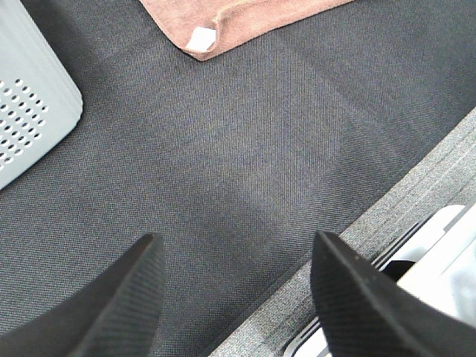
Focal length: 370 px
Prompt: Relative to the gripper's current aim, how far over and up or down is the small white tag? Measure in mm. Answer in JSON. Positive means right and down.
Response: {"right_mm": -33, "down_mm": -55}

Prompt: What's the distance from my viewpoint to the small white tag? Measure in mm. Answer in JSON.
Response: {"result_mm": 401}

